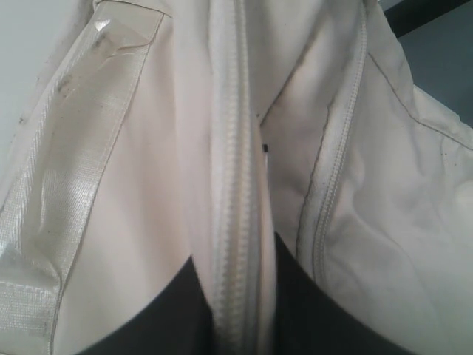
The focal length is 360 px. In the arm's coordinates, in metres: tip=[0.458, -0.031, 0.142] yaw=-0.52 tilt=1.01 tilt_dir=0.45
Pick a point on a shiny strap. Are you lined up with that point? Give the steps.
Shiny strap: at (66, 186)
Where the gripper would land, going straight down: (122, 279)
Gap right in the image ≈ -0.029 m
Gap up in the image ≈ 0.045 m
Image right, in the arm's axes = (cos(yaw), sin(yaw)) = (cos(-0.52), sin(-0.52)) = (0.868, -0.497)
Image up, in the arm's axes = (-sin(yaw), cos(yaw)) = (0.497, 0.868)
Move = gap right × image right + gap up × image up = -0.029 × (0.868, -0.497) + 0.045 × (0.497, 0.868) = (-0.003, 0.053) m
New position = tip + move = (0.458, -0.031) + (-0.003, 0.053) = (0.455, 0.022) m
Length of the move = √((-0.003)² + 0.053²) = 0.053 m
Lined up (within 0.02 m)? 0.053 ≥ 0.02, so no
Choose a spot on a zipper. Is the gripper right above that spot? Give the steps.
Zipper: at (237, 186)
Where the gripper would land, going straight down: (122, 279)
Gap right in the image ≈ -0.025 m, after correcting for the viewing angle (in raw pixels, the point is right of the landing spot)
Gap up in the image ≈ 0.012 m
Image right, in the arm's axes = (cos(yaw), sin(yaw)) = (cos(-0.52), sin(-0.52)) = (0.868, -0.497)
Image up, in the arm's axes = (-sin(yaw), cos(yaw)) = (0.497, 0.868)
Move = gap right × image right + gap up × image up = -0.025 × (0.868, -0.497) + 0.012 × (0.497, 0.868) = (-0.016, 0.023) m
New position = tip + move = (0.458, -0.031) + (-0.016, 0.023) = (0.442, -0.008) m
Length of the move = √((-0.016)² + 0.023²) = 0.028 m
Lined up (within 0.02 m)? 0.028 ≥ 0.02, so no
